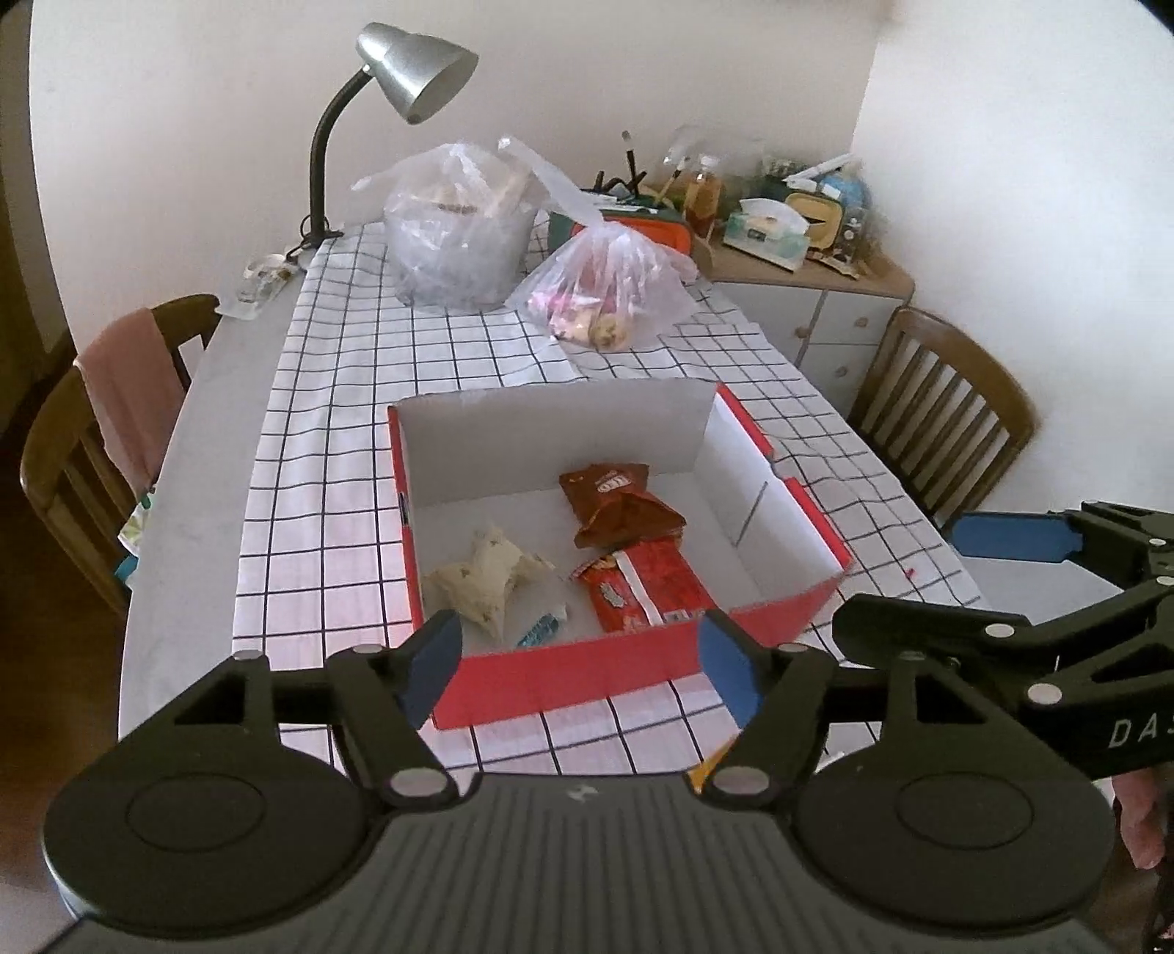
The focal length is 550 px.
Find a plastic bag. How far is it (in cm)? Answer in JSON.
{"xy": [462, 207], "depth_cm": 63.7}
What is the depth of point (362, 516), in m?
0.439
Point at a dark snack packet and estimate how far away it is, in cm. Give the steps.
Pixel: (609, 498)
Edges: (612, 463), (632, 542)
Size in pixels = √((632 - 612)² + (542 - 463)²) = 81 px
Physical size ≈ 6.6 cm
Distance = focal length · physical size / size in pixels = 550 · 6.6 / 81 = 44.8 cm
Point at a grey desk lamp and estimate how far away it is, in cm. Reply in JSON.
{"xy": [417, 71], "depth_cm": 53.6}
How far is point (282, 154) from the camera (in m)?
0.742
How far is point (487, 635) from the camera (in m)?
0.374
